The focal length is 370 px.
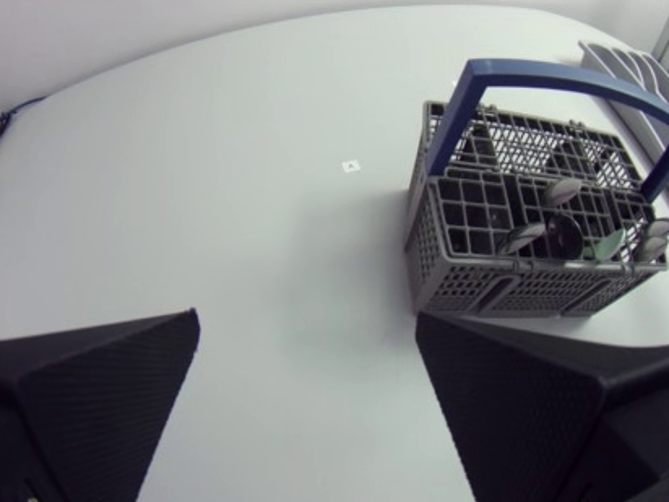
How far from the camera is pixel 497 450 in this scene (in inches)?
2.79

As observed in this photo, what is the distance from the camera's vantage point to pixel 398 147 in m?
0.417

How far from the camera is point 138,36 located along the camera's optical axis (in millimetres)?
497

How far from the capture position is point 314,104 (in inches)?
17.75

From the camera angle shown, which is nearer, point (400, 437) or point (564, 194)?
point (564, 194)

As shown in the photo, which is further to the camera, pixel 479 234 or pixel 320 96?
pixel 320 96

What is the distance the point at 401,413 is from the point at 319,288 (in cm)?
13.5

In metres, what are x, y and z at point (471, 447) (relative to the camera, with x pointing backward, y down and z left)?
(-0.082, 0.052, -0.037)

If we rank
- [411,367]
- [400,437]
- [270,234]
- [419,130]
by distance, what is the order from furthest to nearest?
[419,130] → [270,234] → [411,367] → [400,437]

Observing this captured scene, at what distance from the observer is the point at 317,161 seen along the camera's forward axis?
40.5cm

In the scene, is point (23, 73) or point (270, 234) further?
point (23, 73)

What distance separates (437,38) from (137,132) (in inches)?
19.97

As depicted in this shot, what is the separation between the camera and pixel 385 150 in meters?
0.415

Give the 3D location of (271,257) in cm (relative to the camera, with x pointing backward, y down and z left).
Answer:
(-35.0, 0.6, 6.0)

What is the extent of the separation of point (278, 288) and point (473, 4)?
2.434 feet

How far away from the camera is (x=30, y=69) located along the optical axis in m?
0.434

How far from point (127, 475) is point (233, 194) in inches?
13.59

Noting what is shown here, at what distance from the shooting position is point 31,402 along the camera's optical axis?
0.040m

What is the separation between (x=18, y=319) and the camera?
30.7cm

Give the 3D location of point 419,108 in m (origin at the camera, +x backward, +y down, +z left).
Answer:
(-0.451, -0.186, -0.115)

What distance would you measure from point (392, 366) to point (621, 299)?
0.927ft

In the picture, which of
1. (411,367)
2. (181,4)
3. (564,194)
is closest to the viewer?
(564,194)

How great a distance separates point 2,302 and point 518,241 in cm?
54.1
